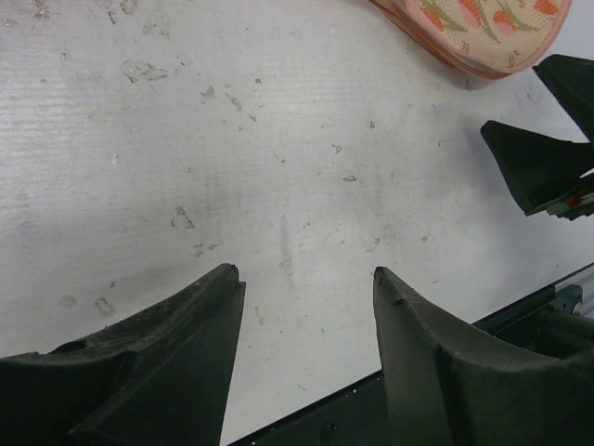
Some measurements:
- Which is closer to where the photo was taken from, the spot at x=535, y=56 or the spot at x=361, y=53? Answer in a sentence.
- Of the spot at x=535, y=56 and the spot at x=361, y=53, the one in front from the camera's view is the spot at x=361, y=53.
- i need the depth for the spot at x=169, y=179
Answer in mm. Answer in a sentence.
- Seen from the camera, the spot at x=169, y=179 lies at a depth of 223 mm.
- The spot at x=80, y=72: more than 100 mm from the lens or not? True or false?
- true
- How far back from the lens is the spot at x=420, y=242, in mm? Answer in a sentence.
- The spot at x=420, y=242 has a depth from the camera of 334 mm.
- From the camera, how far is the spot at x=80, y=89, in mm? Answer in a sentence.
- From the viewpoint of this photo, the spot at x=80, y=89 is 198 mm away.
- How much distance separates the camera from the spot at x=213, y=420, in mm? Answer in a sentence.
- The range from the camera to the spot at x=213, y=420 is 112 mm.
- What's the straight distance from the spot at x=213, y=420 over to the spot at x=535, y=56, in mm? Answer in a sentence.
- The distance of the spot at x=213, y=420 from the spot at x=535, y=56 is about 372 mm.
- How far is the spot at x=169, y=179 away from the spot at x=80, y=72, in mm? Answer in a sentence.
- The distance from the spot at x=169, y=179 to the spot at x=80, y=72 is 65 mm.
